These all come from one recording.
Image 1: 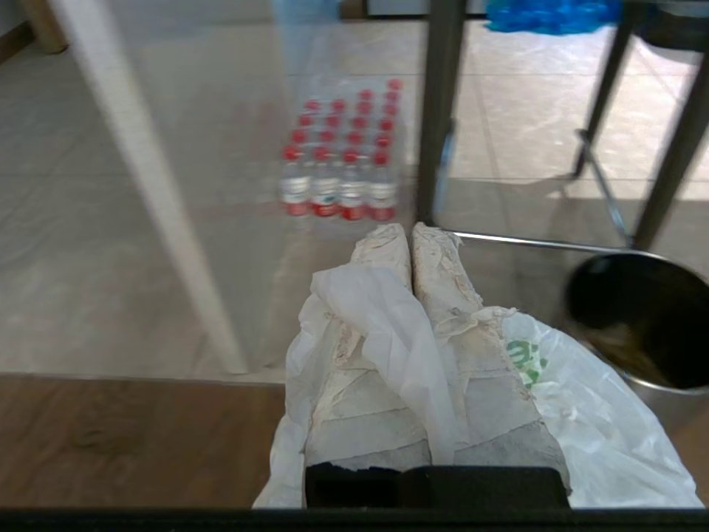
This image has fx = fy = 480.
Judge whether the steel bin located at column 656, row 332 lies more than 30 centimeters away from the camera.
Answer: Yep
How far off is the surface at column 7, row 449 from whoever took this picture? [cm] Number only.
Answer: 77.9
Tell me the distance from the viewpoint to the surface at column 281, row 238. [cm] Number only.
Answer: 104.1
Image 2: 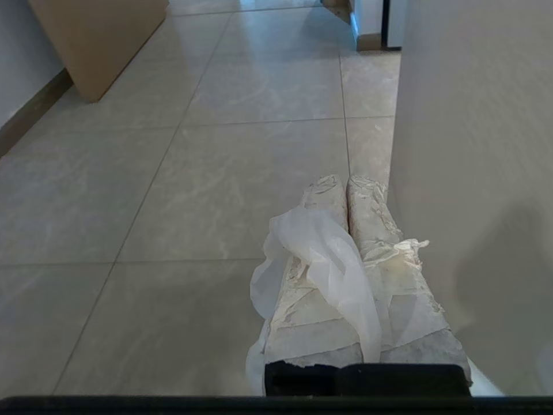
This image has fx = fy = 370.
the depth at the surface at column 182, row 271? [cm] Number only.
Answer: 93.9
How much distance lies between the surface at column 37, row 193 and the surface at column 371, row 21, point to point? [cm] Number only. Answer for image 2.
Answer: 148.1
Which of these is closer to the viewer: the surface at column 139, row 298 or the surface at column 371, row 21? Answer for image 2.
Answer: surface at column 139, row 298
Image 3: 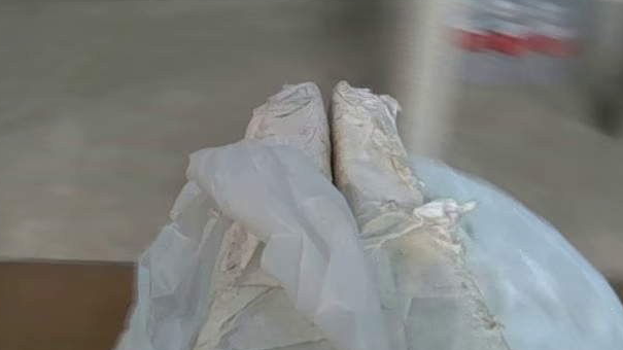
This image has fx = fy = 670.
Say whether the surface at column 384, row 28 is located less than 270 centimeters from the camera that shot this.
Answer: Yep
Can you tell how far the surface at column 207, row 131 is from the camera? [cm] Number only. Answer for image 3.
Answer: 104.0
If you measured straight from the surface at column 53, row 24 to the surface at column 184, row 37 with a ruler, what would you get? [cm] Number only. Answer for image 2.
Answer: 77.1
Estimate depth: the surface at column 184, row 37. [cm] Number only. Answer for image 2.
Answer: 207.2
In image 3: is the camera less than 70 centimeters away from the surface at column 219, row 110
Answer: Nope
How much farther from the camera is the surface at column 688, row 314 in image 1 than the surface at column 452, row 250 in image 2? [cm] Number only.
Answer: 26.4
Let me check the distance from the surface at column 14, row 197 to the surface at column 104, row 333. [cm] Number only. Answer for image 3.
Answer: 28.1
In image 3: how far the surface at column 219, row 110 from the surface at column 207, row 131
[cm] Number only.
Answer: 5.1
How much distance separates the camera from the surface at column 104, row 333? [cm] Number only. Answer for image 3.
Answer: 80.4
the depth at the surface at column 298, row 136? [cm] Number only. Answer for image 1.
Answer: 101.1
